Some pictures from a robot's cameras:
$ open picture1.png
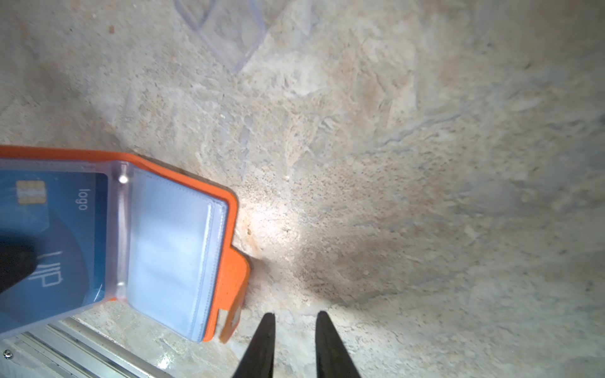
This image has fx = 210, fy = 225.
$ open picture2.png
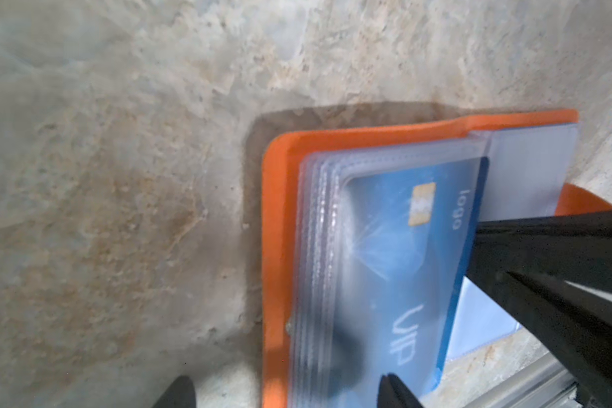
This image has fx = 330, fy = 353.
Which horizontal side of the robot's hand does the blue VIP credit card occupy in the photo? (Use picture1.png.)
left
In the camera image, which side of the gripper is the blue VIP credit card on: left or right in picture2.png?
right
